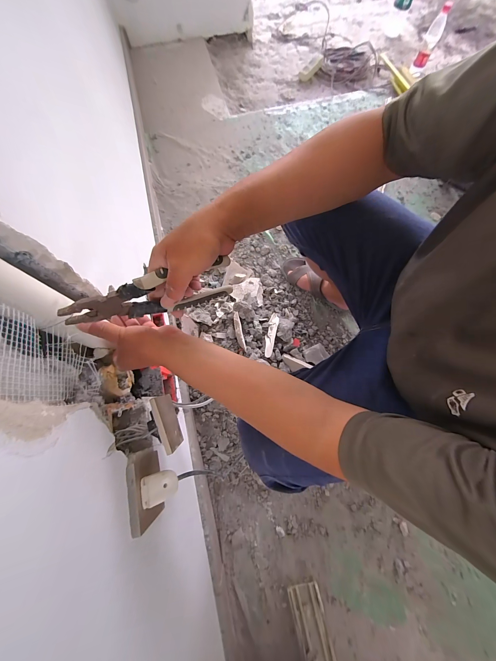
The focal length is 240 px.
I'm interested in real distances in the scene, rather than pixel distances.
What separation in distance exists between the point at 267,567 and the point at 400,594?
34.1 centimetres

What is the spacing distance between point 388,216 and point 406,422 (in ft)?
1.021

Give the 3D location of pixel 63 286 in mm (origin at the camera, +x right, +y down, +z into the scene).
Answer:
(-248, -60, 317)

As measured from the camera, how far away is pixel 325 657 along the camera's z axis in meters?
0.560

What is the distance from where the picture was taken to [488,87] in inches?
7.22

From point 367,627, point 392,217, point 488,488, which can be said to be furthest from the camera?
point 367,627

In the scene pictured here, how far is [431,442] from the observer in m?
0.198

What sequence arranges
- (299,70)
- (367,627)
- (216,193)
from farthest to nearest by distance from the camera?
(299,70) > (216,193) > (367,627)

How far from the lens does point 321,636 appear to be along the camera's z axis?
56.9cm

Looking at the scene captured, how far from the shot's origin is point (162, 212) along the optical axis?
891 millimetres

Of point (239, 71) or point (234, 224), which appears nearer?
point (234, 224)

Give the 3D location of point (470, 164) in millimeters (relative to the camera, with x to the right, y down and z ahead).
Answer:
(217, -162, 227)

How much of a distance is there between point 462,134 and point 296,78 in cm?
148.5

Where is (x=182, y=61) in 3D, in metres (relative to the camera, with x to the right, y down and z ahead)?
(-0.339, -1.406, 1.210)

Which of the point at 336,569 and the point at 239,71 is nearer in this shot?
the point at 336,569

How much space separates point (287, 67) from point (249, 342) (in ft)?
5.032

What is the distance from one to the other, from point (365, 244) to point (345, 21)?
6.050ft

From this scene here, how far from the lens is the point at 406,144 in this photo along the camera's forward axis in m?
0.241

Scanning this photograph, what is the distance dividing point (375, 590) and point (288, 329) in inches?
27.30

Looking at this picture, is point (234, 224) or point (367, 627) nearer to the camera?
point (234, 224)

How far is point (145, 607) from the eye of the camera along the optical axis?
3.136 ft

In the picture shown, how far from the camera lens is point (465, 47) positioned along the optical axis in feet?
3.815

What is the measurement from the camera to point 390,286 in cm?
40.7
